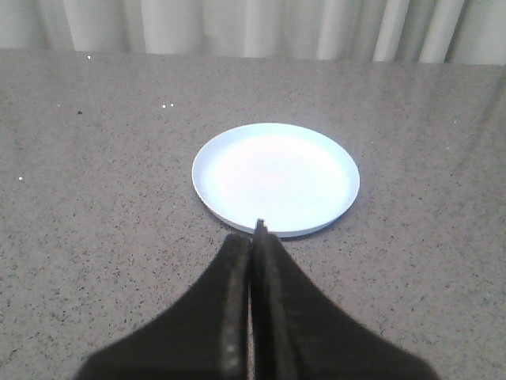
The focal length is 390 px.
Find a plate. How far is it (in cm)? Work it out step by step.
Location: (281, 174)
Edges: (192, 167), (357, 191)
Apparent size = sqrt((357 - 192)^2 + (191 - 167)^2) = 167 px
Real size ≈ 18.1 cm
Depth = focal length * real size / apparent size = 390 * 18.1 / 167 = 42.3 cm
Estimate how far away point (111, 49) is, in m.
0.718
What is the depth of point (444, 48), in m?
0.701
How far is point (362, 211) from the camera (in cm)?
41.1
